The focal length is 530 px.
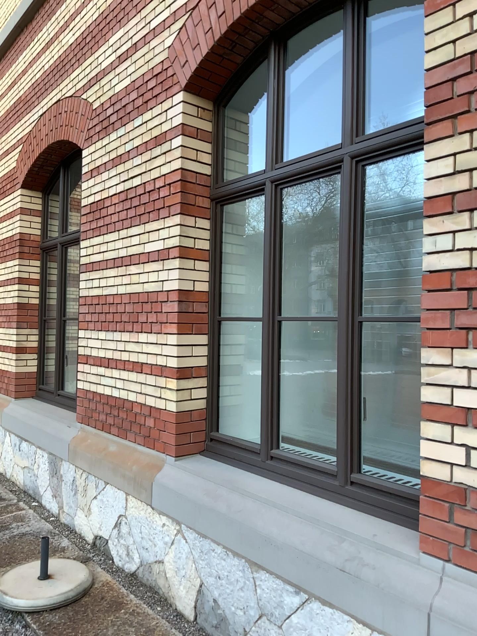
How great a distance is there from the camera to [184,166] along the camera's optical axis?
341 centimetres

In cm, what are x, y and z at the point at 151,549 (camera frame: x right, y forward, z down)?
(-54, 329, 149)

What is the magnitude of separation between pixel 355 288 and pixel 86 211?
9.72 ft

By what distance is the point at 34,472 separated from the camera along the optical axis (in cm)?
485

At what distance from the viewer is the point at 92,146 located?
15.0 ft

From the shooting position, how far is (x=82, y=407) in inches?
178

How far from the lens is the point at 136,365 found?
12.2 feet

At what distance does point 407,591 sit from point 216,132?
285 centimetres

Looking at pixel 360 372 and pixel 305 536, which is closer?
pixel 305 536

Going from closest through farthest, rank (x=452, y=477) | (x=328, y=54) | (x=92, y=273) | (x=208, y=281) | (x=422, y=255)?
(x=452, y=477) → (x=422, y=255) → (x=328, y=54) → (x=208, y=281) → (x=92, y=273)

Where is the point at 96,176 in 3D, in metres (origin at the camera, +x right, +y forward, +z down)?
(-1.19, 4.46, -1.14)

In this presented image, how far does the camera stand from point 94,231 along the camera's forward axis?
14.7ft

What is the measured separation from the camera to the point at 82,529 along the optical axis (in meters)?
4.11

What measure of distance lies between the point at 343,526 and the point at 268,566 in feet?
1.51

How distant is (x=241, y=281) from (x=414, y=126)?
174 cm

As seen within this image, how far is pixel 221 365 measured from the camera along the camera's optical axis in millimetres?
3818

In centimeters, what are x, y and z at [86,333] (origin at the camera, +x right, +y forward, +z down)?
(-130, 453, 19)

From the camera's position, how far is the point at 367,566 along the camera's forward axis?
2066 millimetres

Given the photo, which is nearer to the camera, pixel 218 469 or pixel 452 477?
pixel 452 477

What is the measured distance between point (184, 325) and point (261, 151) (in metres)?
1.36

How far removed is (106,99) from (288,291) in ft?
7.54

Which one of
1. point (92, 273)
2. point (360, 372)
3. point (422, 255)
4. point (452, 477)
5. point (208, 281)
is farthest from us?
point (92, 273)

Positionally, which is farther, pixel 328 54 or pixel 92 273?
pixel 92 273
